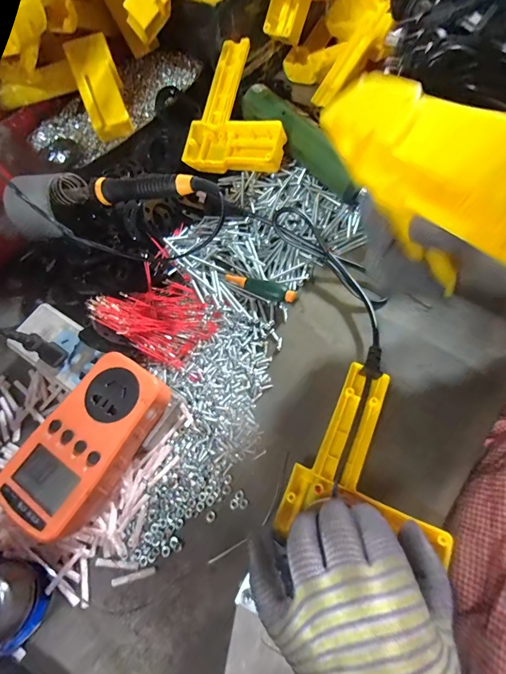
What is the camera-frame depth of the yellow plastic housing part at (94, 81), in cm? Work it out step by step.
Opposite edges: (81, 37), (118, 140)
Physical span across the line of sight: about 12.5 cm
Span in pixels = sqrt((118 - 81)^2 + (140 - 37)^2) = 109 px
Focal length: about 330 px
Depth = focal length * physical span / span in pixels = 330 * 12.5 / 109 = 37.8 cm
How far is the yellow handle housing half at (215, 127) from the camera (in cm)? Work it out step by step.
Opposite edges: (245, 37), (245, 171)
Physical span across the line of sight: about 15.1 cm
Span in pixels = 171 - 37 = 134 px
Depth = focal length * physical span / span in pixels = 330 * 15.1 / 134 = 37.2 cm
